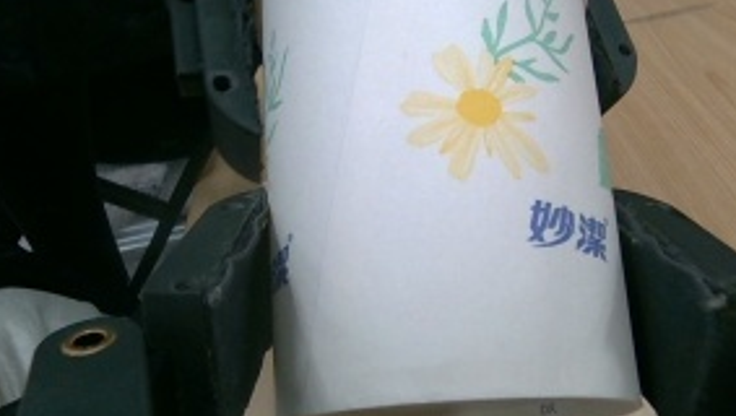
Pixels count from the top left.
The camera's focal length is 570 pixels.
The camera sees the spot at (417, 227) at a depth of 65 mm.
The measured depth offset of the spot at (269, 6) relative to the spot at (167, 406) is 25 mm.
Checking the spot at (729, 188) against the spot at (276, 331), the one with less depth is the spot at (276, 331).
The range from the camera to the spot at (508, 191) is 66 mm.
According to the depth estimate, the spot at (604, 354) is 67 mm from the camera.
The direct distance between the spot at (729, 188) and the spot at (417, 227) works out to 283 mm.
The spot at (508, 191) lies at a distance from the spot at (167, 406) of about 47 mm.
